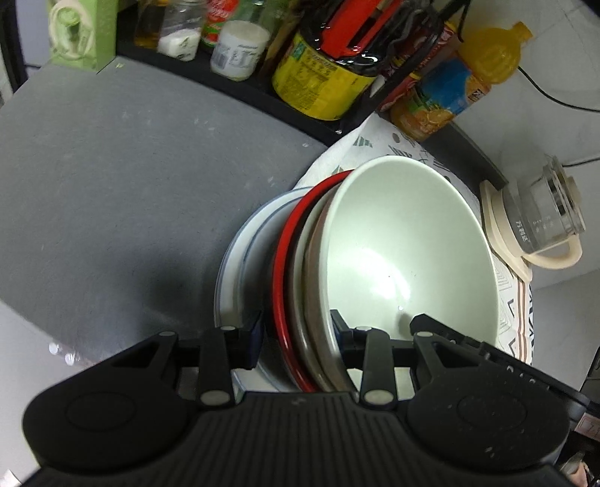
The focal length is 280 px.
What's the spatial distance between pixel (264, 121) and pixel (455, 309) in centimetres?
26.2 centimeters.
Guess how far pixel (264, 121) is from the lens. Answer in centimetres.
28.4 centimeters.
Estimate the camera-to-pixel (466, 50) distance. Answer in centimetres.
24.7 centimeters.
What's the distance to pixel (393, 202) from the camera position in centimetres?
17.3 centimeters.
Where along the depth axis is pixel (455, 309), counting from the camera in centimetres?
17.7 centimeters.
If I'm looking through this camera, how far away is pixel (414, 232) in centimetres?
18.5 centimeters.
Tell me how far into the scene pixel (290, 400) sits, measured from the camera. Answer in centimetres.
5.9 centimeters.
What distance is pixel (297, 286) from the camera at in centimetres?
11.8 centimeters.
